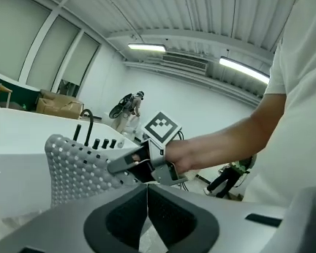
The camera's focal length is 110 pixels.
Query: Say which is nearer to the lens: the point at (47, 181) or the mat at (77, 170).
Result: The mat at (77, 170) is closest.
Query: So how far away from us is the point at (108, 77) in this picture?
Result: Its depth is about 3.60 m.
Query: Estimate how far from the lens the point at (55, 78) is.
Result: 2.21 m.
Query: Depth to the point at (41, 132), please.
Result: 0.56 m or so.
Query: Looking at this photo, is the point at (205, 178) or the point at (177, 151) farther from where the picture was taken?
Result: That would be the point at (205, 178).
